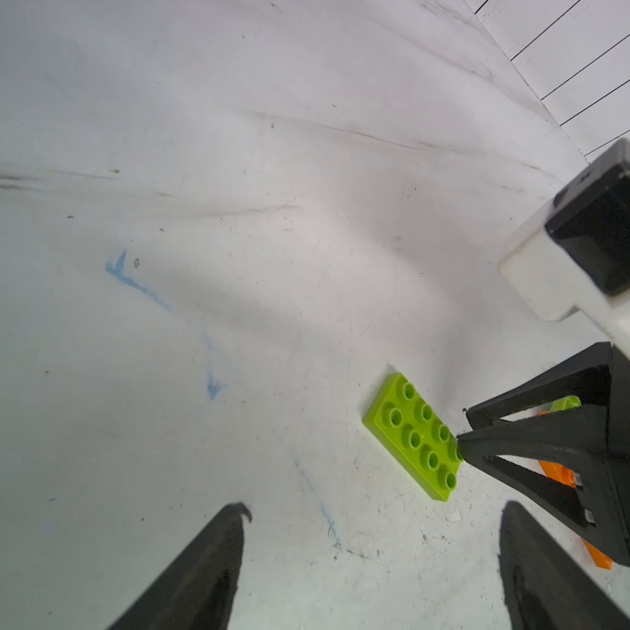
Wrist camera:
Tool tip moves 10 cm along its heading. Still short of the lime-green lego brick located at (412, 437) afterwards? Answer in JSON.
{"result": false}

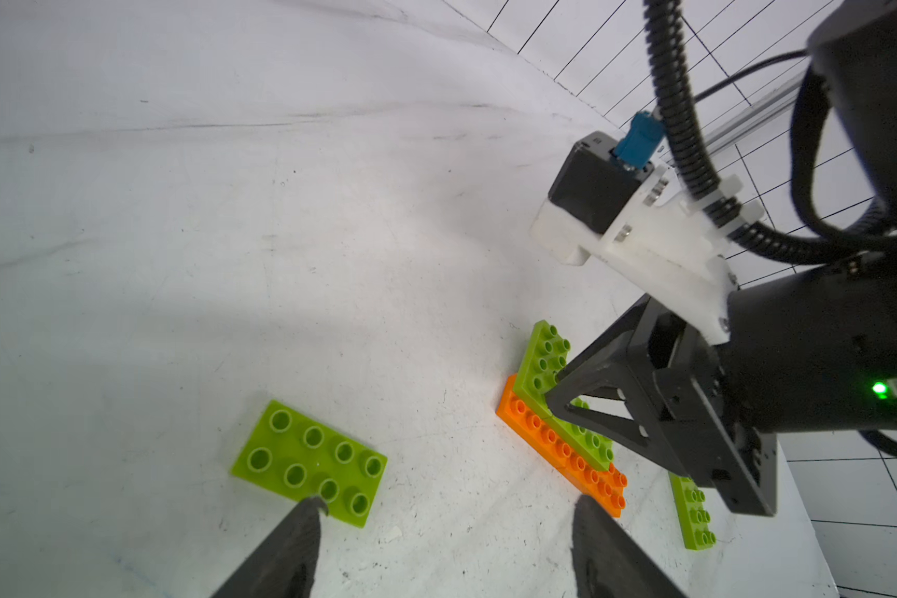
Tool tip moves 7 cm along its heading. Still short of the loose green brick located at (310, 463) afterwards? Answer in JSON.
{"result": false}

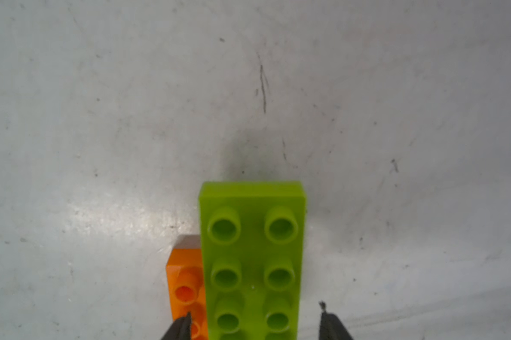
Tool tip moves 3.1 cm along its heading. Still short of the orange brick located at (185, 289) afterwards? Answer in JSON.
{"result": false}

